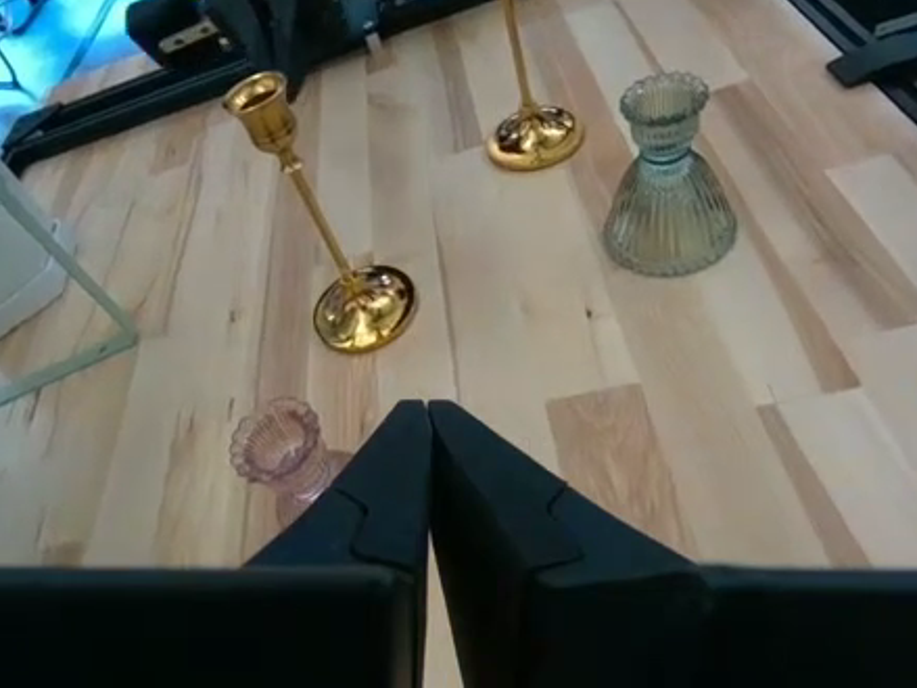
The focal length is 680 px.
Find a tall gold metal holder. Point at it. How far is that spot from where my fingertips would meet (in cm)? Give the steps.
Where the fingertips would meet: at (430, 438), depth ≈ 11.0 cm
Tall gold metal holder: at (370, 302), depth ≈ 43.1 cm
Forward = object depth - fingertip depth = 43.1 - 11.0 = 32.1 cm
Right of the fingertips ≈ -0.8 cm
Down from the fingertips ≈ -3.0 cm
Total distance = sqrt(forward^2 + right^2 + down^2) = sqrt(32.1^2 + (-0.8)^2 + (-3.0)^2) = 32.2 cm
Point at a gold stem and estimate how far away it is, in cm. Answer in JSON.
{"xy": [510, 15], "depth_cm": 43.8}
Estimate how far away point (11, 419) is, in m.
0.496
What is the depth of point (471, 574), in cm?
7.8
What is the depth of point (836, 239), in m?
0.360
